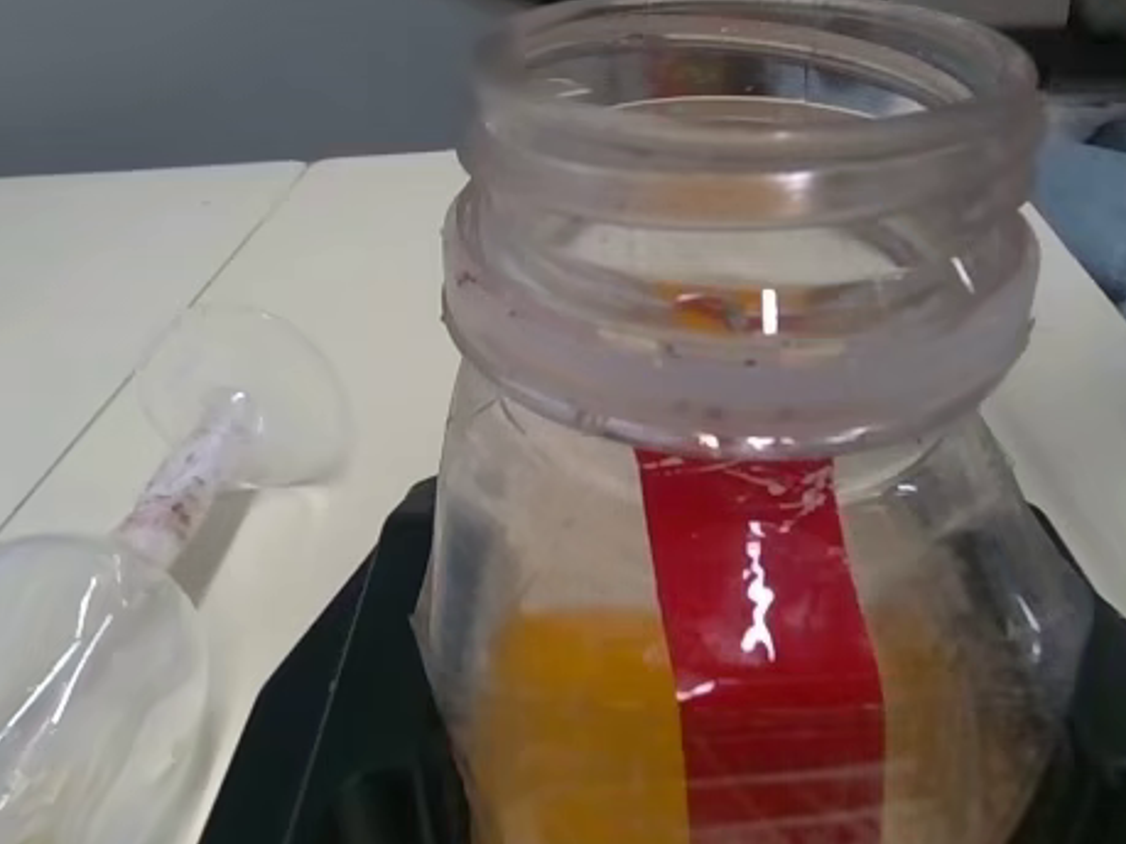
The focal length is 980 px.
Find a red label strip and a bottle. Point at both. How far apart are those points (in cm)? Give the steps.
Red label strip: pixel (764, 624), depth ≈ 5.9 cm
Bottle: pixel (737, 710), depth ≈ 5.7 cm
Offset across the image ≈ 0.5 cm
Depth offset = 5.9 − 5.7 = 0.2 cm
Distance = √(offset across the image² + depth offset²) = √(0.5² + 0.2²) = 0.5 cm
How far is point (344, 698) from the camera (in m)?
0.06
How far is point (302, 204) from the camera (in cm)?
56.3
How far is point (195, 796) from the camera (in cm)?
23.0
